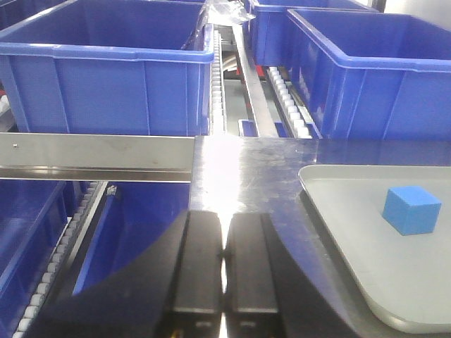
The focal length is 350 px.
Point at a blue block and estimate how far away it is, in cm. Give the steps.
Pixel: (411, 209)
Edge pixels: (405, 234), (417, 186)
Apparent size = sqrt((417 - 405)^2 + (234 - 186)^2) = 49 px
Actual size: about 5.1 cm
Depth = focal length * actual size / apparent size = 350 * 5.1 / 49 = 36.4 cm
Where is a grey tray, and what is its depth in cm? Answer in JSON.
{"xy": [402, 272], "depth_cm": 30.7}
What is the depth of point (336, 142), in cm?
58.4
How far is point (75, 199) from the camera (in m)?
1.201
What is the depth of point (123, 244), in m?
1.123
